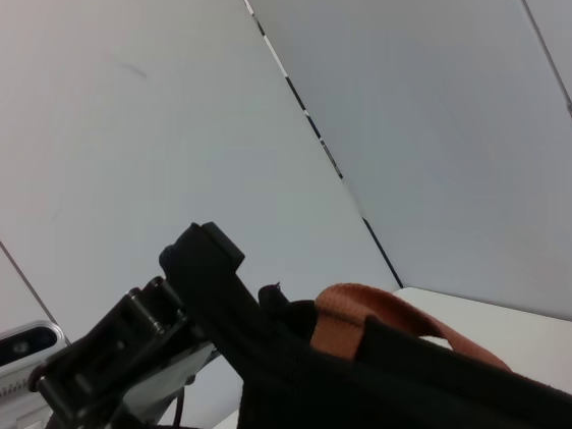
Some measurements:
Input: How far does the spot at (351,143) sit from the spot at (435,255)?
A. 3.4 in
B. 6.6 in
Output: B. 6.6 in
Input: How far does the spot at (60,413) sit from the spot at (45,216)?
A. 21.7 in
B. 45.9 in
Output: A. 21.7 in
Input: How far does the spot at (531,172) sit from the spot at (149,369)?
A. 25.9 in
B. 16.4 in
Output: B. 16.4 in
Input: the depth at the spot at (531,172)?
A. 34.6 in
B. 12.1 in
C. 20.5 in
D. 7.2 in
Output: C. 20.5 in
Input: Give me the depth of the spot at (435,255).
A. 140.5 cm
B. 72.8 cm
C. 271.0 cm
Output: B. 72.8 cm
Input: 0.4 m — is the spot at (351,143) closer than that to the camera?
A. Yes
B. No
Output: B. No
